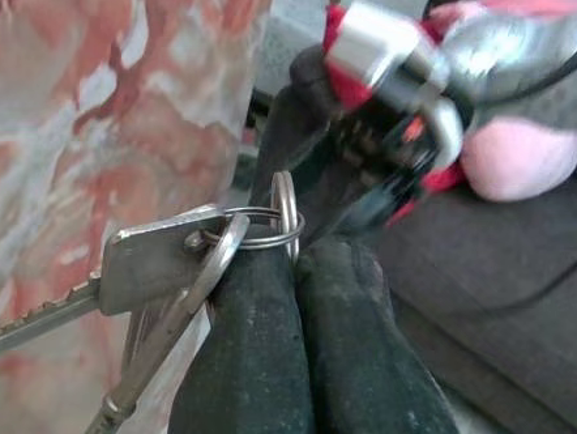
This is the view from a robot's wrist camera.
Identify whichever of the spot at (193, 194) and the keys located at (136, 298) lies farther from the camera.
spot at (193, 194)
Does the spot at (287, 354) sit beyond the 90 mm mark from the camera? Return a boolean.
False
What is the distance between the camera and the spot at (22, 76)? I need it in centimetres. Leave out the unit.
23.8
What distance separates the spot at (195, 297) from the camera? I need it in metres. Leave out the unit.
0.086
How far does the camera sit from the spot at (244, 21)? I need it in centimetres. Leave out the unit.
39.1
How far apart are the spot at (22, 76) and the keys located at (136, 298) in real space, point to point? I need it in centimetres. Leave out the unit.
19.2
